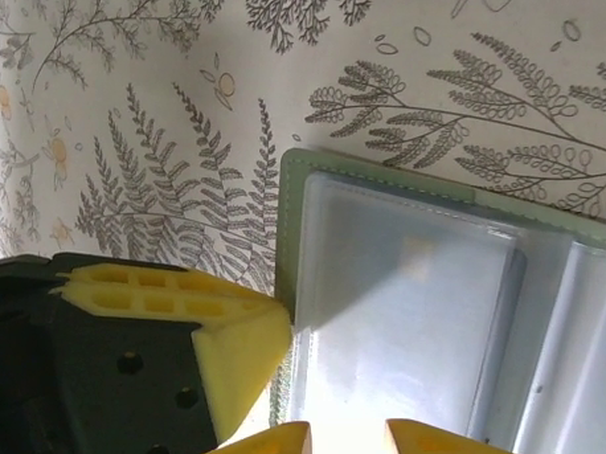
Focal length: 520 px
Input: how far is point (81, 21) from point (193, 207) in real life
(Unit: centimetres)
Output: approx. 9.4 centimetres
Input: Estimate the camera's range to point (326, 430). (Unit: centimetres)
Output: approx. 16.5 centimetres
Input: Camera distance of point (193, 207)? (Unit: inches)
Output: approx. 7.8 inches
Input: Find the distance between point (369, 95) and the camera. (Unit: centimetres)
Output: approx. 13.9 centimetres
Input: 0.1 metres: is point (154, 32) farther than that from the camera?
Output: yes
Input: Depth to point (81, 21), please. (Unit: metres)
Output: approx. 0.222 metres
